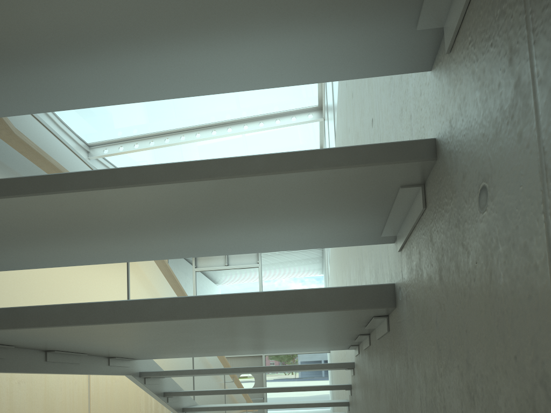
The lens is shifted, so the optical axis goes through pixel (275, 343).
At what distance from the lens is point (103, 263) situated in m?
1.33

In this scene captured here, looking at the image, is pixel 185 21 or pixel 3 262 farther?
pixel 3 262

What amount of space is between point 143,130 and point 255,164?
8739 millimetres

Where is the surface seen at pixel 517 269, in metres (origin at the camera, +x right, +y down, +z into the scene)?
(0.26, -0.08, 0.49)

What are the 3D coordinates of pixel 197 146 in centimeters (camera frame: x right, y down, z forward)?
(-158, -396, 920)

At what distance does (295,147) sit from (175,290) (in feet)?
23.0

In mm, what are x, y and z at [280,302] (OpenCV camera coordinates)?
(15, -117, 1310)

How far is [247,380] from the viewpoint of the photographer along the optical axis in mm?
13283

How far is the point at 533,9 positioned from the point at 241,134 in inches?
349

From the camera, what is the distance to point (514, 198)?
1.59 feet

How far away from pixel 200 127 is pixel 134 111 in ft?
4.03

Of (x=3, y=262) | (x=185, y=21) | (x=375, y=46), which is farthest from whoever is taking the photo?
(x=3, y=262)

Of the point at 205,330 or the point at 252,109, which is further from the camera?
the point at 252,109

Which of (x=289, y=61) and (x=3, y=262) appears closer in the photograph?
(x=289, y=61)

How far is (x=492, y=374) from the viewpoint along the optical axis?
57cm

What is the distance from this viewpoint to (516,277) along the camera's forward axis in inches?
19.3

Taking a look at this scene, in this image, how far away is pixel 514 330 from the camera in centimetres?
50

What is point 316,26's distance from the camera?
2.22 ft

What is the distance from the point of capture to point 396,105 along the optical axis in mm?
1117

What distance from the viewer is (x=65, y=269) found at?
2406mm

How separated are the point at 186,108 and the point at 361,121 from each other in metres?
7.00

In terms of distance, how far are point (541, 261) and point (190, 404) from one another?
13.8 feet

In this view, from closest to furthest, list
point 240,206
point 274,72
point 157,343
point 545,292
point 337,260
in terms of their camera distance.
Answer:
point 545,292
point 274,72
point 240,206
point 157,343
point 337,260
